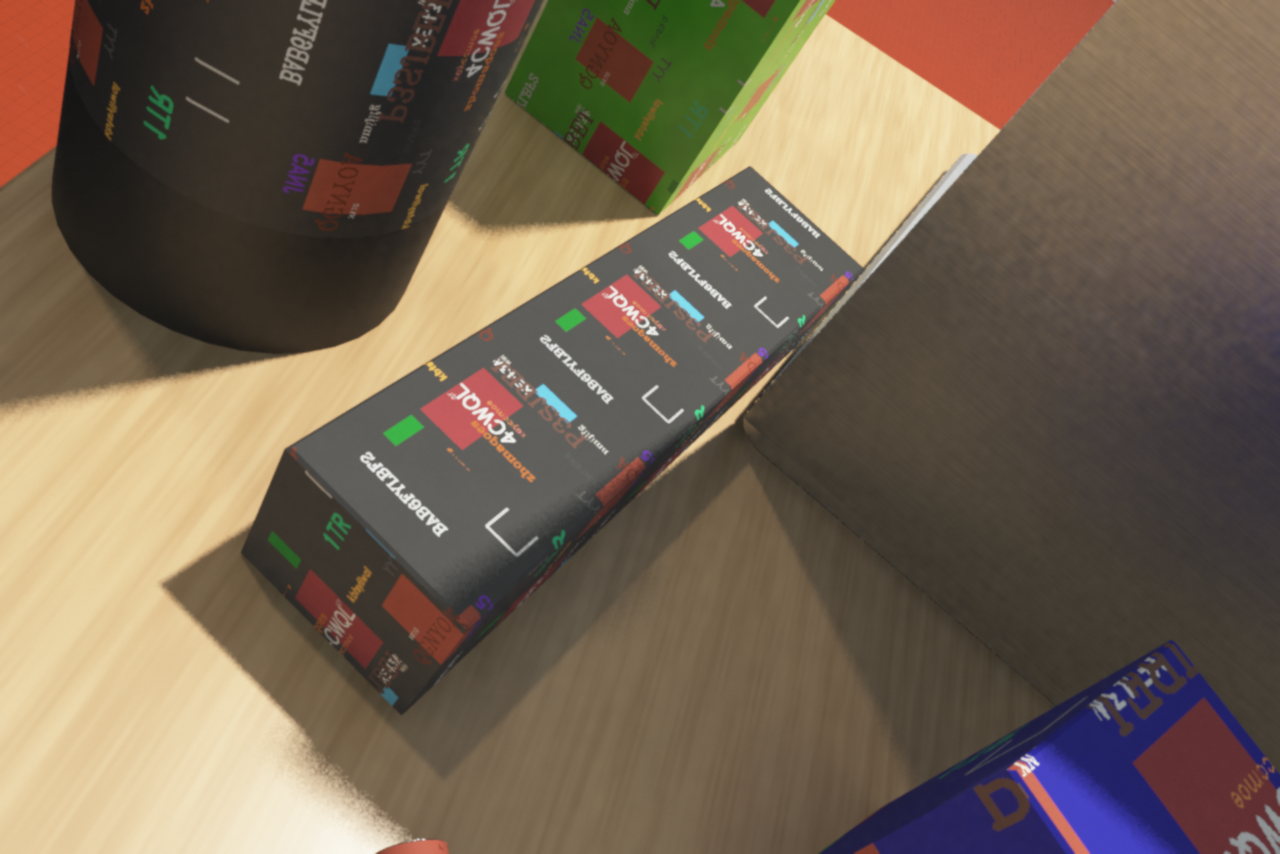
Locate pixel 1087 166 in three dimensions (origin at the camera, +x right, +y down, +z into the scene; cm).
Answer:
(8.2, -4.8, 20.4)

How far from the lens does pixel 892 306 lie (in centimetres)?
25.6

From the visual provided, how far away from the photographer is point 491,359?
0.791 feet

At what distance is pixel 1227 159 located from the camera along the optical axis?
18.7 cm

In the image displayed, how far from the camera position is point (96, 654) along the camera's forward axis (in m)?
0.206

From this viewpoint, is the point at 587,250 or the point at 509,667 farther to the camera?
the point at 587,250

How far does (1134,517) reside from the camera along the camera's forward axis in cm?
25.3

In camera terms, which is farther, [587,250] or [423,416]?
[587,250]

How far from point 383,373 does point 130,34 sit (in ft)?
0.316

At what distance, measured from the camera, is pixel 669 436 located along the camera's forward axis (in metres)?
0.253

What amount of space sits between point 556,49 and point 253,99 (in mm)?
164

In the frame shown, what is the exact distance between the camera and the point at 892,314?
10.13 inches

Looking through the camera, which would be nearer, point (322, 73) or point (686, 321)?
point (322, 73)

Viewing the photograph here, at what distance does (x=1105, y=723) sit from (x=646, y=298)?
0.146 metres

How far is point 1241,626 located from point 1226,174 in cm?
11.7

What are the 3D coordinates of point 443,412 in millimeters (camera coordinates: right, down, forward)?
(-40, -3, 226)

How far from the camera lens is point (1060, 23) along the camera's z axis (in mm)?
3039
